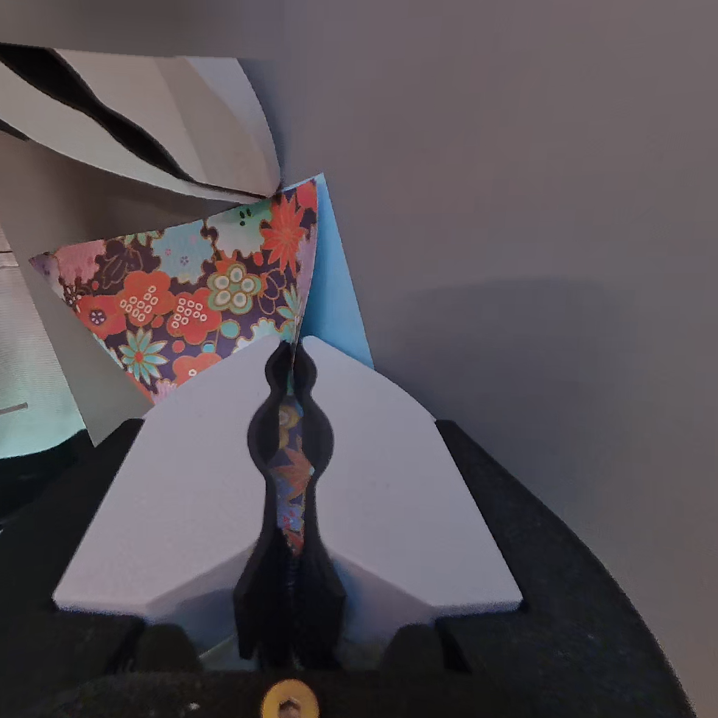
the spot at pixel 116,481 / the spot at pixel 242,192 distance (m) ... 0.080
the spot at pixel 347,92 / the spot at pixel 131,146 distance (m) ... 0.050
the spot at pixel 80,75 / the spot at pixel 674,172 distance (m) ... 0.105
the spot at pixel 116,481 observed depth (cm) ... 7.6
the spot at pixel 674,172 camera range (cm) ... 8.4
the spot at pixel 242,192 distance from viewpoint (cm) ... 12.5
